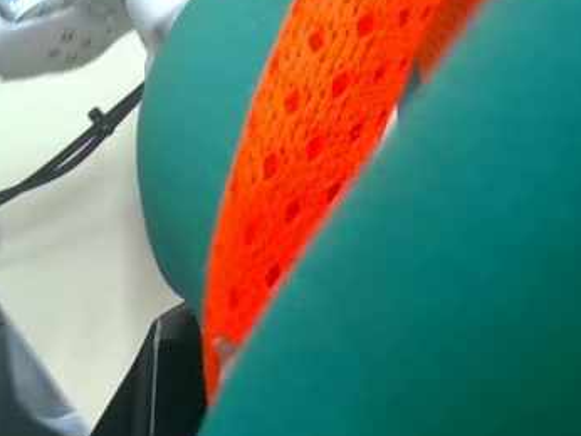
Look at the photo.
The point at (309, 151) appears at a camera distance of 7 cm.
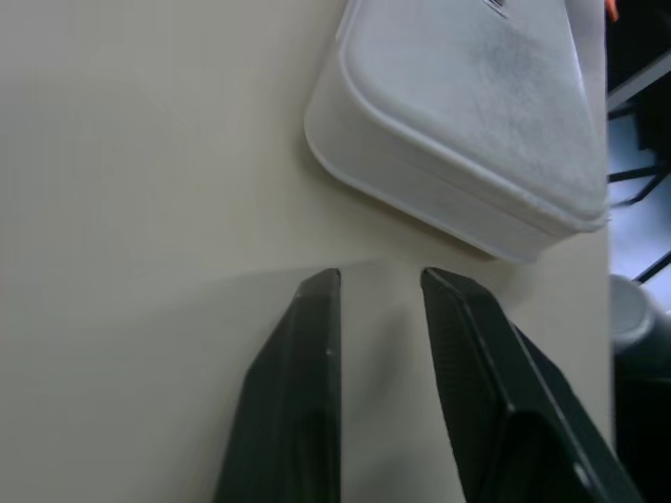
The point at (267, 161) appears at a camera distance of 11 cm.
